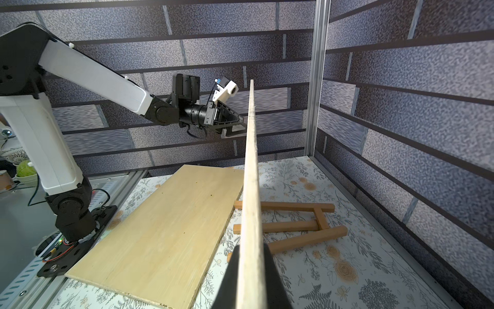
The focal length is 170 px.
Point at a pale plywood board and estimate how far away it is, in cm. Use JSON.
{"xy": [150, 262], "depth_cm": 38.2}
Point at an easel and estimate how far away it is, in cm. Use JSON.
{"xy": [326, 233], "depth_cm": 39.8}
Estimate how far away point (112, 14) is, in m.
0.520
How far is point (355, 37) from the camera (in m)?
0.487
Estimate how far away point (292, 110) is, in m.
0.735
